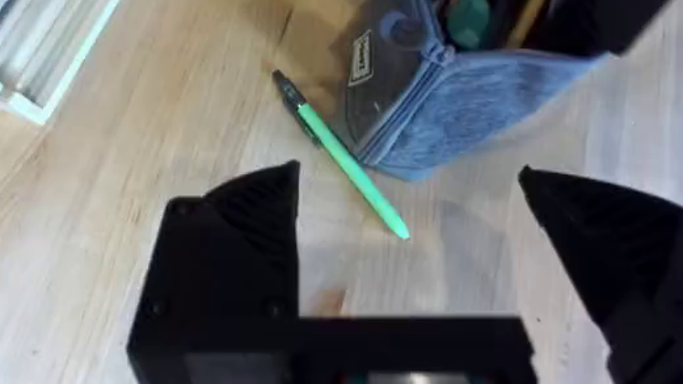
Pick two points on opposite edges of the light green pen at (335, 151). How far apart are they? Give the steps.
Actual span ~ 14.5 cm
Edge pixels: (273, 75), (406, 238)
Span in pixels = sqrt((406 - 273)**2 + (238 - 75)**2) = 210 px
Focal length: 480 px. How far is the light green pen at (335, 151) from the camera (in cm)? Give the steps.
Distance = focal length * actual span / span in pixels = 480 * 14.5 / 210 = 33.1 cm
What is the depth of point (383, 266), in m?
0.310
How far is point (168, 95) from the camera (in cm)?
34.8
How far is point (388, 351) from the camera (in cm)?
9.0
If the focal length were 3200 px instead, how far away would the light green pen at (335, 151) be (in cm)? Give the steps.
Distance = focal length * actual span / span in pixels = 3200 * 14.5 / 210 = 221.0 cm
